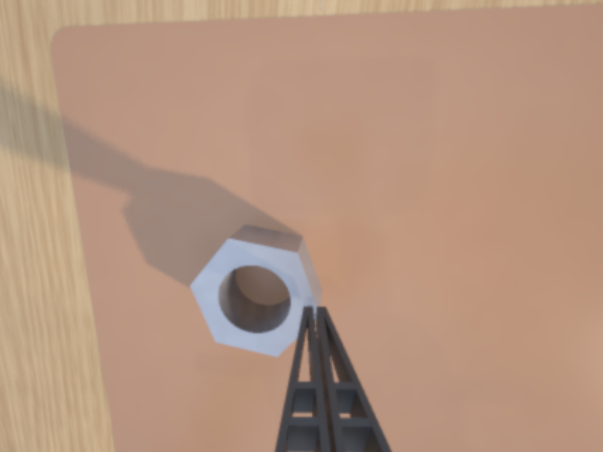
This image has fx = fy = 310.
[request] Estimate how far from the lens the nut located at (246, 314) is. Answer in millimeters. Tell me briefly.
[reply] From the viewpoint of this photo, the nut located at (246, 314) is 113 mm away.
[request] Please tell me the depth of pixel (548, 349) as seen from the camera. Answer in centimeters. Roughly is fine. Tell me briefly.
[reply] The distance from the camera to pixel (548, 349) is 12 cm.
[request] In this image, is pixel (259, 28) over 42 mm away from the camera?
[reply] Yes
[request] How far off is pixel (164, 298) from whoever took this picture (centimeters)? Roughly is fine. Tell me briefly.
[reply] Pixel (164, 298) has a depth from the camera of 13 cm.
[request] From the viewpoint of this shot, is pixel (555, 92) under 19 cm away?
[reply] Yes
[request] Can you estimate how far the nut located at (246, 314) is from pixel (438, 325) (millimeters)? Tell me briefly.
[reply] A string stretched from pixel (438, 325) to the nut located at (246, 314) would measure 72 mm.
